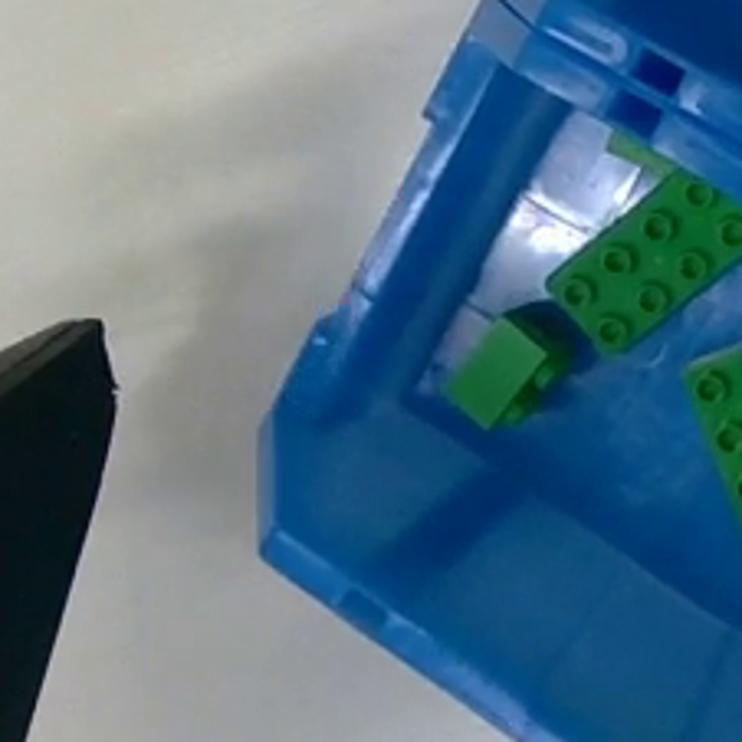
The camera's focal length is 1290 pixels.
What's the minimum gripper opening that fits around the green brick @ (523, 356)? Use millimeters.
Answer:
26 mm
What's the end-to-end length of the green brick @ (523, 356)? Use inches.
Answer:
1.4 in
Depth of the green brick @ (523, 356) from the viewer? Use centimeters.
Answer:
38.4 cm
